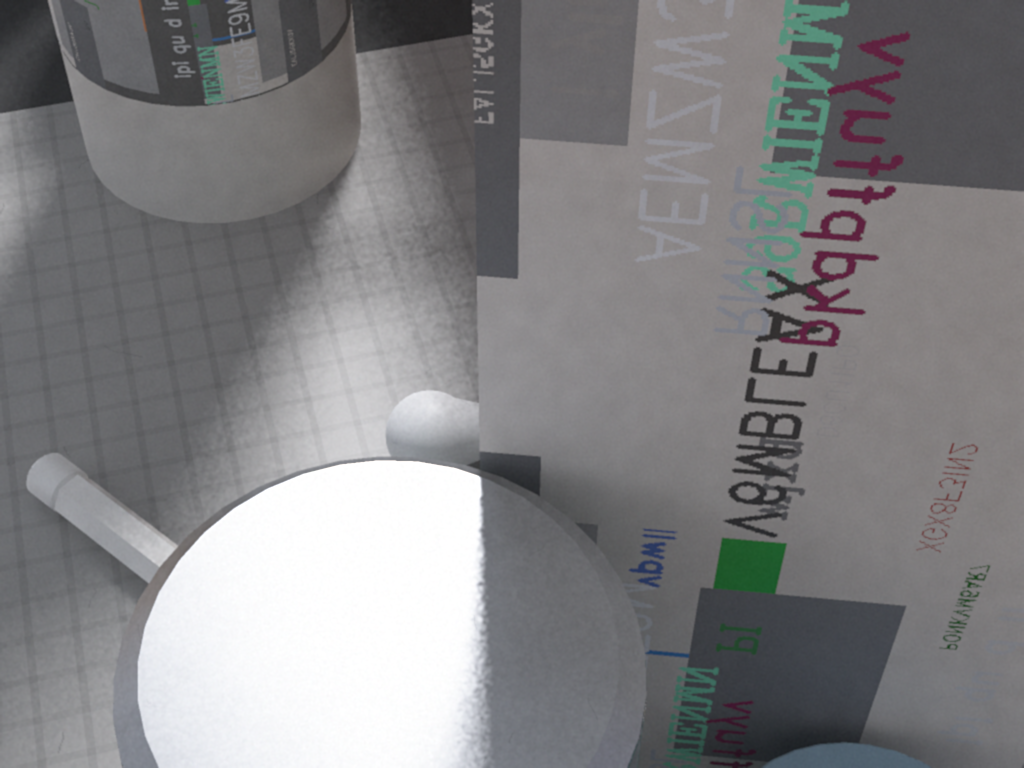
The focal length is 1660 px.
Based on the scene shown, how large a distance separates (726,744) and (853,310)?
12.1 centimetres

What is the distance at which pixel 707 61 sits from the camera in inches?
7.53

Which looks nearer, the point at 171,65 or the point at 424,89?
the point at 171,65

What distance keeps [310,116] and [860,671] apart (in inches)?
8.41

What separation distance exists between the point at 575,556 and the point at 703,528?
0.031m

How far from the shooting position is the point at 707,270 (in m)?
0.217

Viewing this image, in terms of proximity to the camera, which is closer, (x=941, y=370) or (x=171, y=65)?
(x=941, y=370)

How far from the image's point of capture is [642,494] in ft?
0.840

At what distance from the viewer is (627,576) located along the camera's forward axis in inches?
10.77

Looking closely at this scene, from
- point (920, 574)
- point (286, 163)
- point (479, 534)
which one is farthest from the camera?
point (286, 163)

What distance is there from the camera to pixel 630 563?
0.271 meters

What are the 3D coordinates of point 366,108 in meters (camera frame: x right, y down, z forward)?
(-0.041, -0.078, 0.468)

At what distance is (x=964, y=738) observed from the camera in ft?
0.992

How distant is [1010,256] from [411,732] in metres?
0.099

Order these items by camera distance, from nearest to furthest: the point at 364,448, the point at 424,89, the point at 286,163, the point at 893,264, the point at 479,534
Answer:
1. the point at 893,264
2. the point at 479,534
3. the point at 364,448
4. the point at 286,163
5. the point at 424,89

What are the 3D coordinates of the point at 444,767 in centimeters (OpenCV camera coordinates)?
(-0.9, 5.0, 21.7)

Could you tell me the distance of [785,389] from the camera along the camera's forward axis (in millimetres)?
234

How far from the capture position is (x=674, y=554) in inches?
10.53

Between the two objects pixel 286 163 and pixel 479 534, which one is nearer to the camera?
pixel 479 534

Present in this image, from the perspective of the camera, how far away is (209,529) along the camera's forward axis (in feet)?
0.792

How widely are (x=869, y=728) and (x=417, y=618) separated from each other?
0.361 ft

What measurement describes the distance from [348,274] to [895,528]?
20.5 cm

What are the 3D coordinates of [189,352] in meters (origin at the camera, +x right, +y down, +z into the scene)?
(-0.079, -0.008, 0.409)
